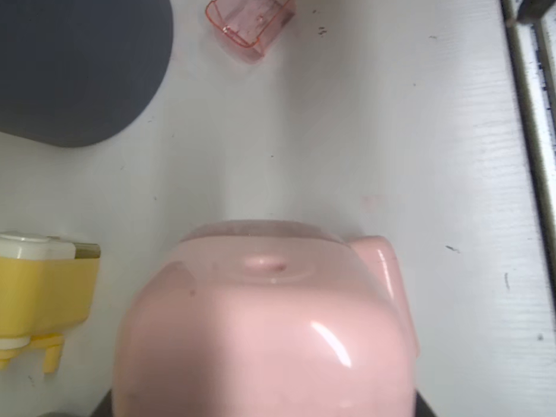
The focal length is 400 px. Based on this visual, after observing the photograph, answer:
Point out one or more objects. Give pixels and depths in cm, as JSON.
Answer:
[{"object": "red translucent tray", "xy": [250, 8], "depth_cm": 33.7}]

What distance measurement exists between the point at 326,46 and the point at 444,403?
0.855 ft

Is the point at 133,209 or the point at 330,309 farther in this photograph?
the point at 133,209

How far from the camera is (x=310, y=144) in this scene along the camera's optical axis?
31.7 centimetres

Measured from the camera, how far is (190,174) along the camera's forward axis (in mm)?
335

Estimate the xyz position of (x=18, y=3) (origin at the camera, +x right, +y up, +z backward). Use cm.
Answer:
(-13.5, 10.0, -19.3)

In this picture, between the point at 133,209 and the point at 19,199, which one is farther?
the point at 19,199

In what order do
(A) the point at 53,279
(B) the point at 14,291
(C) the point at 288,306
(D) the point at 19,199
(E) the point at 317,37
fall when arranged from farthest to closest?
(D) the point at 19,199 > (E) the point at 317,37 > (A) the point at 53,279 > (B) the point at 14,291 > (C) the point at 288,306

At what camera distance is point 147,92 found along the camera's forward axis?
33.6cm

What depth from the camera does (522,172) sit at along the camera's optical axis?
0.287m

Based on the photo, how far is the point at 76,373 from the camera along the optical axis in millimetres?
339

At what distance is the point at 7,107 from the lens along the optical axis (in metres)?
0.248

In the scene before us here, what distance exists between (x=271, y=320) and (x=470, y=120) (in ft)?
0.921

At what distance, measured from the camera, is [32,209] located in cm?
36.3

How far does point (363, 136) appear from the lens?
310 mm

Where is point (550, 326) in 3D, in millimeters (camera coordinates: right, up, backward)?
(179, -71, -277)

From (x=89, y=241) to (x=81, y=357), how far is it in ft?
0.295

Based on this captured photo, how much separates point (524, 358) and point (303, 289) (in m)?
0.271
